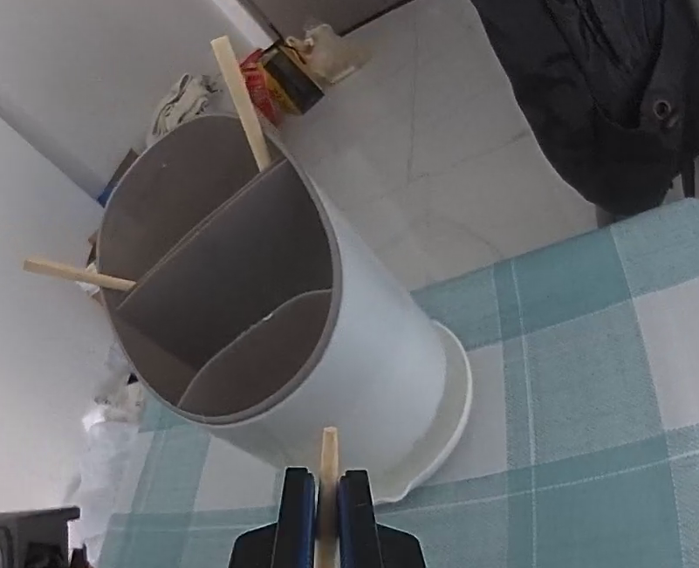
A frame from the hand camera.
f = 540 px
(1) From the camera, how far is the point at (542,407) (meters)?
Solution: In camera coordinates, the point at (542,407) has a depth of 0.237 m.
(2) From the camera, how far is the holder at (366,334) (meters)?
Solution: In camera coordinates, the holder at (366,334) has a depth of 0.200 m.
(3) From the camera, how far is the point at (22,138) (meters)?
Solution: In camera coordinates, the point at (22,138) has a depth of 1.186 m.
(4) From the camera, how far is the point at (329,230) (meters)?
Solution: In camera coordinates, the point at (329,230) has a depth of 0.194 m.
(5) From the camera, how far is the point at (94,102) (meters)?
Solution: In camera coordinates, the point at (94,102) has a depth of 1.478 m.
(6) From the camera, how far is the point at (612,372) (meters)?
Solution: In camera coordinates, the point at (612,372) has a depth of 0.225 m.
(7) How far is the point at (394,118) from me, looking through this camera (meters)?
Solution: The z-distance from the camera to the point at (394,118) is 1.495 m.
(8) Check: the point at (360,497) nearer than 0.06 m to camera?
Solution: No.
